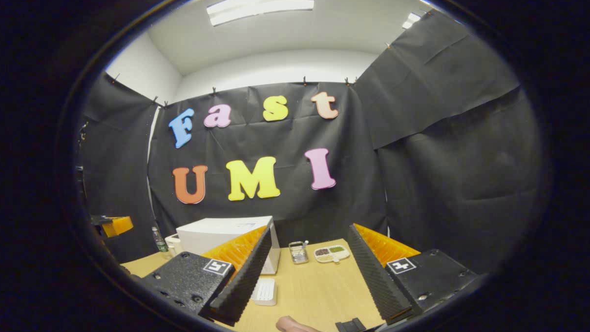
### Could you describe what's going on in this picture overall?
A fisheye view shows a gripper's two jaws, with orange parts and black-and-white markers, reaching over a light wooden table. A white box and a few small items sit on the table. Behind it, dark cloth hangs as a backdrop with big colourful letters spelling "Fast UMI".

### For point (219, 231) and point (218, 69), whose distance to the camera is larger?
Point (218, 69)

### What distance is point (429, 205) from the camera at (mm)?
558 mm

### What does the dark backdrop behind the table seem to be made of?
Black fabric

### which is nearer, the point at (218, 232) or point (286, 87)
The point at (218, 232)

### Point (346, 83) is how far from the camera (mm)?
1135 mm

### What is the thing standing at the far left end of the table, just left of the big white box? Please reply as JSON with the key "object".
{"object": "bottle"}

